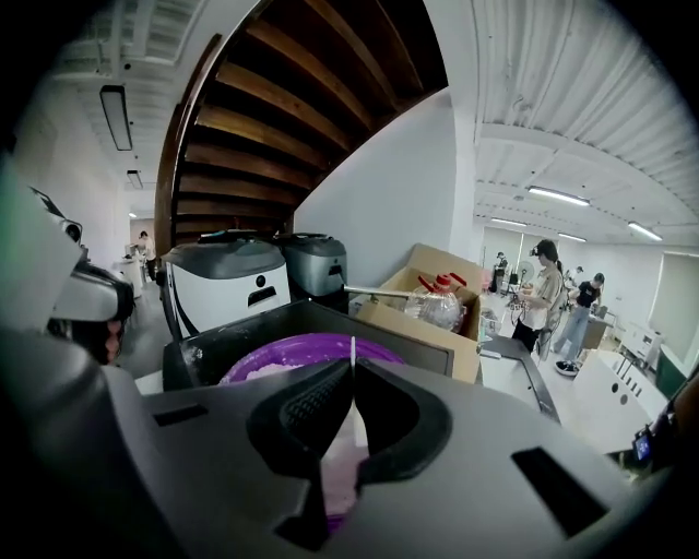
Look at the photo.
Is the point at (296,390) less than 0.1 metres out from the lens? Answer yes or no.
Yes

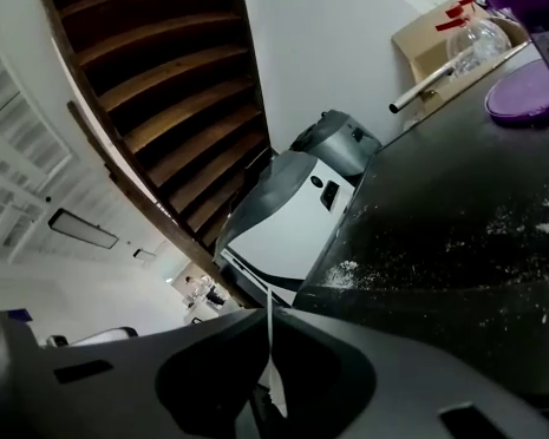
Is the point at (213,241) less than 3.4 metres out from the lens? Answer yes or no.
Yes

